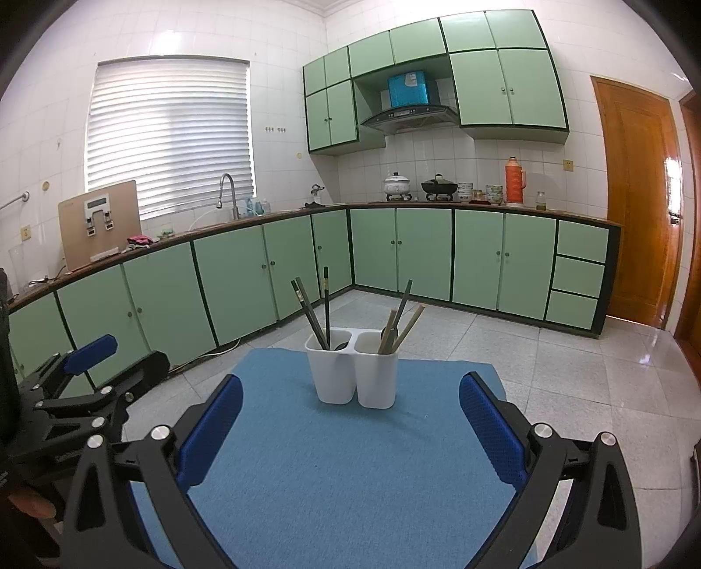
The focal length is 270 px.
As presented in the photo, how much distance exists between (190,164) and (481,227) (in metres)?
2.167

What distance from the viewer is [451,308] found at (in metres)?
1.969

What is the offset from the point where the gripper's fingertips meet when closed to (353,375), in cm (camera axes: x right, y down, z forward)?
(0.4, 9.2, 30.9)

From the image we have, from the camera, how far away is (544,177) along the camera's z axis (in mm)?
1569

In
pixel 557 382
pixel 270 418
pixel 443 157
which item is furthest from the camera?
pixel 443 157

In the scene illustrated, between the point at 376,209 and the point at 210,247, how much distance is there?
1.302m

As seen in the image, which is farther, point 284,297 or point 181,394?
point 284,297

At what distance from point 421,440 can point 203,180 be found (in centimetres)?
217.6

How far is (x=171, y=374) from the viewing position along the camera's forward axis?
132.4 centimetres

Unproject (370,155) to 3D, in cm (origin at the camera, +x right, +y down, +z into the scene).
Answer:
(21.1, -148.8, 252.7)

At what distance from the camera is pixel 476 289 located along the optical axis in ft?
5.832

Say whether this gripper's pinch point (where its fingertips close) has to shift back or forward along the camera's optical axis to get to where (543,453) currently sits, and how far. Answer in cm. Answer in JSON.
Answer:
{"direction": "back", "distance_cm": 7.3}

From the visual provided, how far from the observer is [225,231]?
145.9 centimetres

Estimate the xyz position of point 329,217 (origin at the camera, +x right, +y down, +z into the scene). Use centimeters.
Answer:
(-17.4, -66.1, 212.9)

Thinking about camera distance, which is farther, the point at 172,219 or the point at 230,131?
the point at 230,131

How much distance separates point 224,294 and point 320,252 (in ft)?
2.833

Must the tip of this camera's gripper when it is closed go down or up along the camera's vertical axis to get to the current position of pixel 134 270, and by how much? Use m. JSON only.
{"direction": "up", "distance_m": 0.181}

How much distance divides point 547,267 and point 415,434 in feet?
5.210

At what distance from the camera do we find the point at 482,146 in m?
1.811

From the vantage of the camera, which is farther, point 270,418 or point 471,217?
point 471,217

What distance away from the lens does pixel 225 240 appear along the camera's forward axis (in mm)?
1472

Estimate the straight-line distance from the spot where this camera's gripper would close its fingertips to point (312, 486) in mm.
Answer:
290

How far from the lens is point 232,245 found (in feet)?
4.970

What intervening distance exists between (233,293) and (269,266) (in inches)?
12.35

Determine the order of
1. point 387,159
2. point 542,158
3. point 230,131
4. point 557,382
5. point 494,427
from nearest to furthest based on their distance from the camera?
1. point 494,427
2. point 557,382
3. point 542,158
4. point 230,131
5. point 387,159

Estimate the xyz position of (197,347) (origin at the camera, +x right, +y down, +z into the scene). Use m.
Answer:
(-0.935, 0.303, 1.444)

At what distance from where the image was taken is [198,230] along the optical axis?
1.429m
